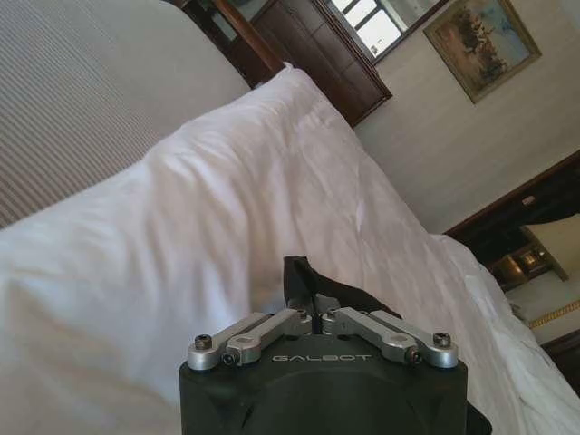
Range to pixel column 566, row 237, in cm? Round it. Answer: 222cm
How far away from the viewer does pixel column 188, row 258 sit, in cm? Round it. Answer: 27cm
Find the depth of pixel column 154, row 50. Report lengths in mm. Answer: 894mm
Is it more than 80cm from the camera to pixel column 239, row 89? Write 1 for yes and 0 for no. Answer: 1
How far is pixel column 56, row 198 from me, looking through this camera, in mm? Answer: 427mm
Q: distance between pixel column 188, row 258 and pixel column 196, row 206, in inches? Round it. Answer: 3in
